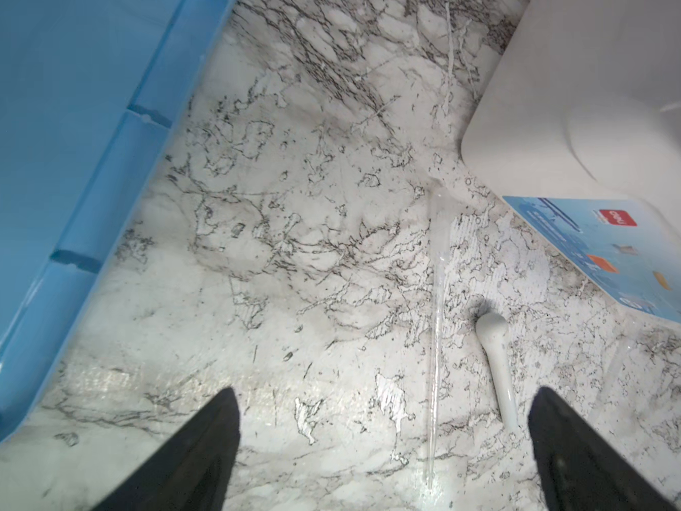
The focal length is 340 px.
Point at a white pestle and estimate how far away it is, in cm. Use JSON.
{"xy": [491, 324], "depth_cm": 26.1}
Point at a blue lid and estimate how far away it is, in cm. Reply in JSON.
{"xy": [55, 10], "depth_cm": 16.0}
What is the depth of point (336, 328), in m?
0.226
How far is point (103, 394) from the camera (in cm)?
17.5
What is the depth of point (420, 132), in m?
0.250
